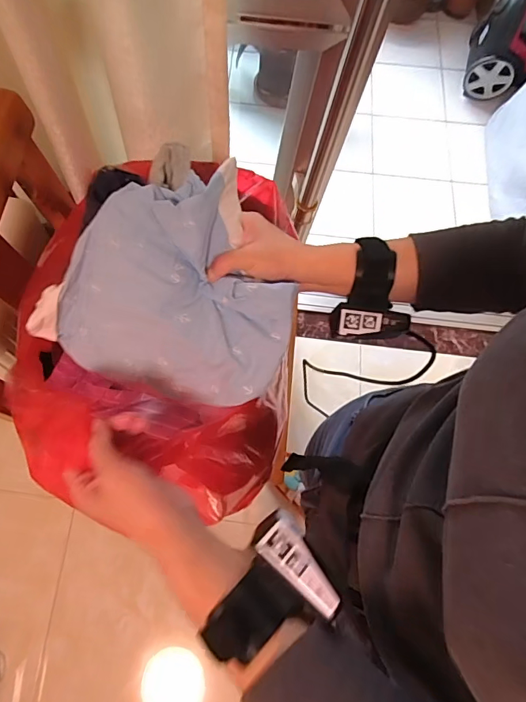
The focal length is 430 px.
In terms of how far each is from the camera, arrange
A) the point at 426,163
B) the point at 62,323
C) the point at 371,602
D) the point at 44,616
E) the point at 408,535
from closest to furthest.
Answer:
the point at 408,535 < the point at 371,602 < the point at 62,323 < the point at 44,616 < the point at 426,163

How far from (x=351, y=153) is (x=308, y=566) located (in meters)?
1.665

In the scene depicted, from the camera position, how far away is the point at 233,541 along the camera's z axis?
1204 millimetres

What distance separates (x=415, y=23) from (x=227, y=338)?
204.7cm

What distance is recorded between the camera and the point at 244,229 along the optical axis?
0.425 m

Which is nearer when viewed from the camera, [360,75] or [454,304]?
[454,304]

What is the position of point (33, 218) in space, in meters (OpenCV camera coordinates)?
(-0.442, -0.255, 0.779)

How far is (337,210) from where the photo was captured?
1.730 m

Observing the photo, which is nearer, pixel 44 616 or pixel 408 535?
pixel 408 535

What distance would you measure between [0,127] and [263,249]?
0.429m

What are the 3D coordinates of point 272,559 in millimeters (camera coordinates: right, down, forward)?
(4, 142, 307)

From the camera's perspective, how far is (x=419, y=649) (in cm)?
33.4

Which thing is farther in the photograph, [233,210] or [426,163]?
[426,163]

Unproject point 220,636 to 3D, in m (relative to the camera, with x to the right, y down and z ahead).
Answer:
(-0.030, 0.185, 0.290)

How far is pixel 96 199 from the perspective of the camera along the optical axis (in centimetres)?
39.7

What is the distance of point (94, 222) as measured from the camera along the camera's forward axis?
1.284 feet

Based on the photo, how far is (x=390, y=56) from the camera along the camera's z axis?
1.780 metres

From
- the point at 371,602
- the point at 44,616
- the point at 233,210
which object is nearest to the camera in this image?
the point at 371,602

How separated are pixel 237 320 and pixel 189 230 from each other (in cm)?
10.2

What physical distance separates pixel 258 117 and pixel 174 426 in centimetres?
160.8

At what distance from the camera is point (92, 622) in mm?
1177

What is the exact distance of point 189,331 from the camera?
1.376 feet

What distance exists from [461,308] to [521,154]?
1485mm
